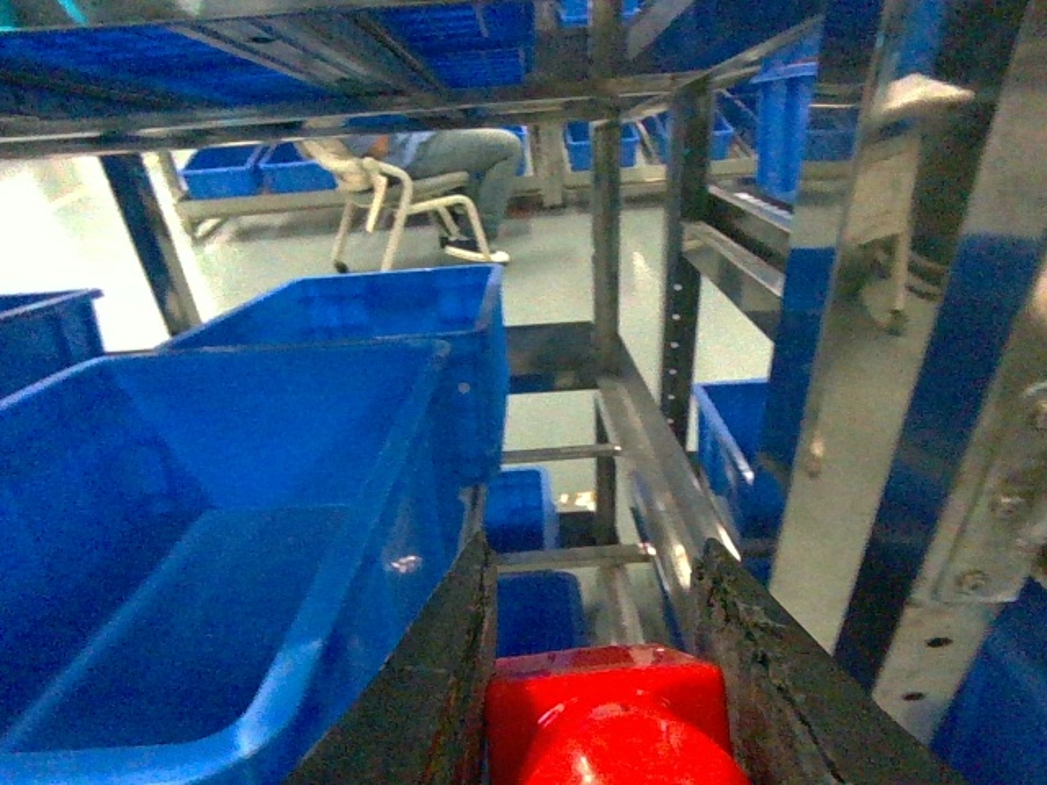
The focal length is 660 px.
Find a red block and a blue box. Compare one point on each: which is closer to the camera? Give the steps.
Red block: pixel (615, 715), depth ~ 7.6 cm
Blue box: pixel (223, 551), depth ~ 57.8 cm
Compare the depths: 7.6 < 57.8
Closer to the camera: red block
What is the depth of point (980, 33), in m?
0.15
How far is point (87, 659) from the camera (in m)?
0.47
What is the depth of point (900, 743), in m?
0.06
